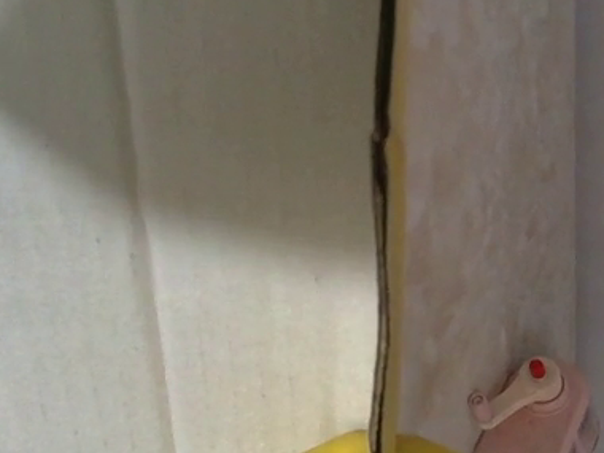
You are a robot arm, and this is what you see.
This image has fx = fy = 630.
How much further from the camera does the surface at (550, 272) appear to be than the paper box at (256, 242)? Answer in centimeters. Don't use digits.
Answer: Twenty-two centimetres
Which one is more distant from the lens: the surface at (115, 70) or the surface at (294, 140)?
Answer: The surface at (294, 140)
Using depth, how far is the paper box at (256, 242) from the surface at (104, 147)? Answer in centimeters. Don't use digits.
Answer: Seven centimetres
